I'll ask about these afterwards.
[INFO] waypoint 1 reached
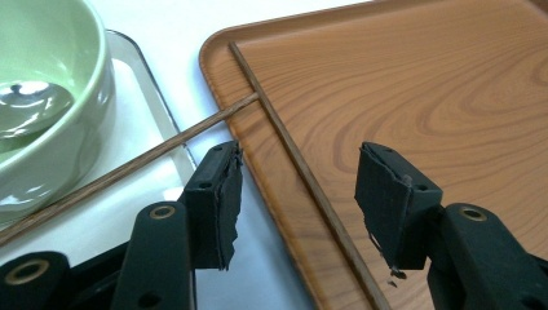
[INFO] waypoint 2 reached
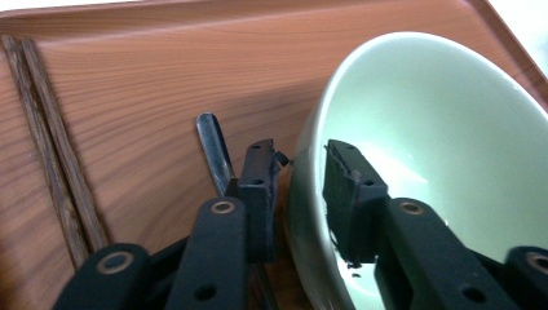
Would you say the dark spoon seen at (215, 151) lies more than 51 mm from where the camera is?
Yes
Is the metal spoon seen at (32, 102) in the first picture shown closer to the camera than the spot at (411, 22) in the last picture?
Yes
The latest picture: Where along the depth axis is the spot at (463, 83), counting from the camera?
102 mm
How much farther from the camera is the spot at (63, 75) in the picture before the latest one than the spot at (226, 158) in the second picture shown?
31 mm
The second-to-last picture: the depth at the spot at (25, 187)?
95 mm
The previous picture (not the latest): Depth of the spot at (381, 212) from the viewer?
88 mm
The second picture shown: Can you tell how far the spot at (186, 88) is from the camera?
133 mm
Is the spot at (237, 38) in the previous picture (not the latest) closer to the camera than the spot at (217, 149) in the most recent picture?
No
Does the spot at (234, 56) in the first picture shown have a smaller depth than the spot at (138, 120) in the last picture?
No
